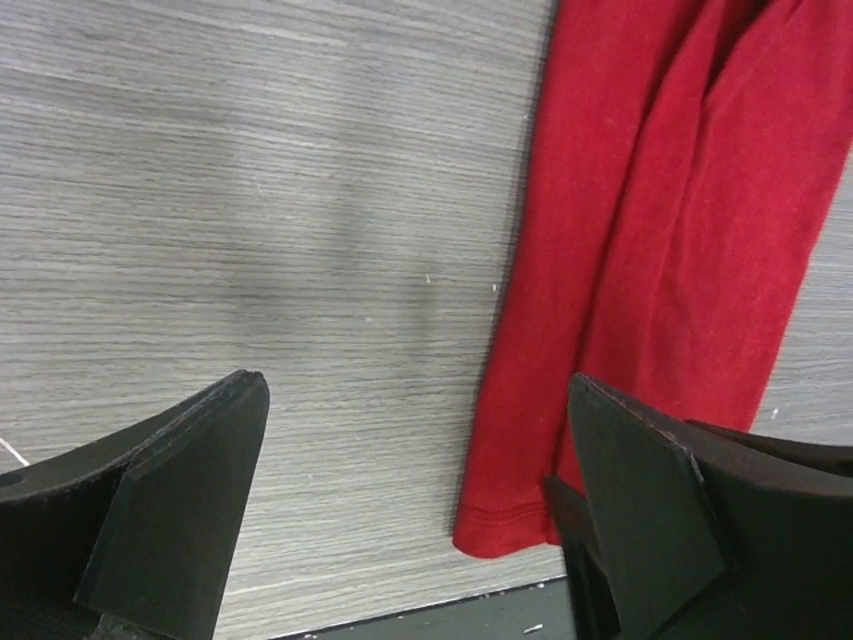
- The red fabric located at (668,240) — how far ahead of the fingertips along the approach axis? Answer in mm.
- 127 mm.
- Is the red fabric located at (668,240) on the left or right of the gripper as seen in the photo?
- Right.
